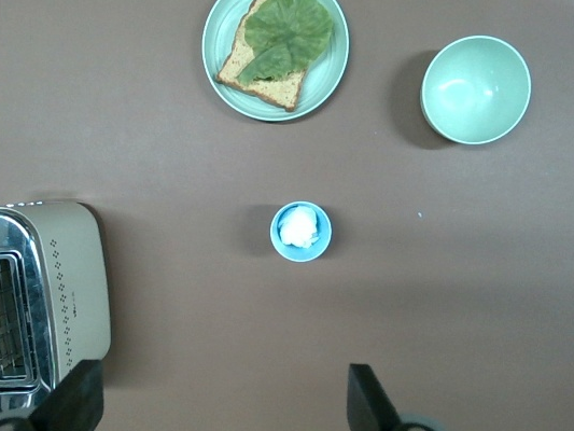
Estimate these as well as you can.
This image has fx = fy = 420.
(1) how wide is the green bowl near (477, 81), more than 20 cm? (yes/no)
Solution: no
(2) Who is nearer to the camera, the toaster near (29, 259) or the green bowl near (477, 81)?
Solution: toaster
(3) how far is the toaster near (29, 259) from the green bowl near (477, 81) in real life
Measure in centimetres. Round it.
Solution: 61
